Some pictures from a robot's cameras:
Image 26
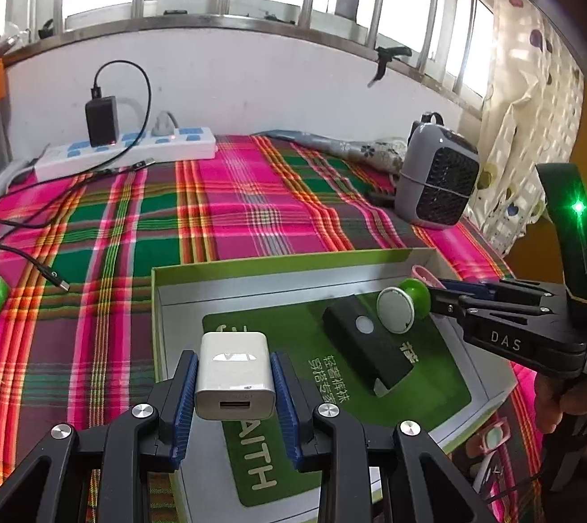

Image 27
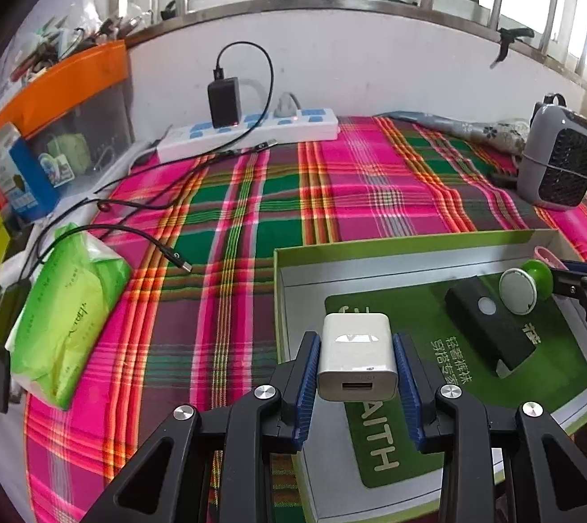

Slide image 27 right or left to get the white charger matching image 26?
left

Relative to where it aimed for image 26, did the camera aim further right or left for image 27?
left

